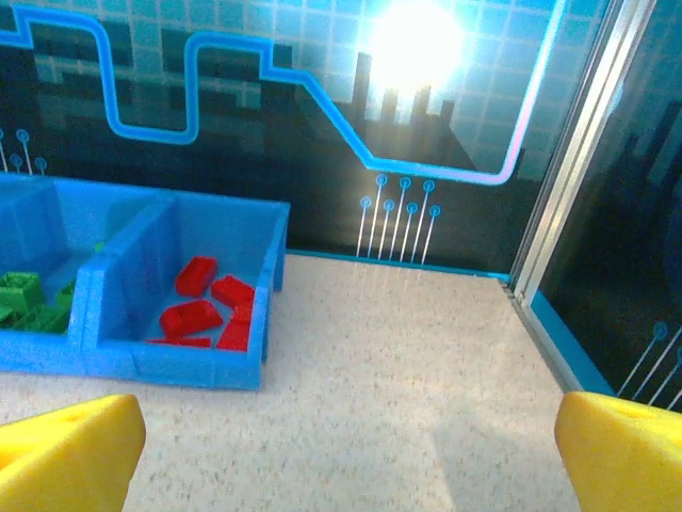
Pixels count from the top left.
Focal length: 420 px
How far is pixel <81, 50> from where the picture was taken?
a. 32 cm
b. 56 cm
b.

How far is pixel <27, 133> from where the picture was taken?
a. 33 cm
b. 61 cm
c. 111 cm
d. 201 cm
b.

How far is pixel <201, 266> from where the picture was taken?
a. 26 cm
b. 113 cm
c. 54 cm
c.

How far is pixel <43, 344> from where the picture was taken?
a. 35 cm
b. 71 cm
c. 143 cm
a.

How far is pixel <317, 261> from where the picture was taken?
a. 16 cm
b. 64 cm
c. 32 cm
d. 8 cm
b.

How far is pixel <528, 196> from where the picture was taken?
a. 64 cm
b. 32 cm
a.

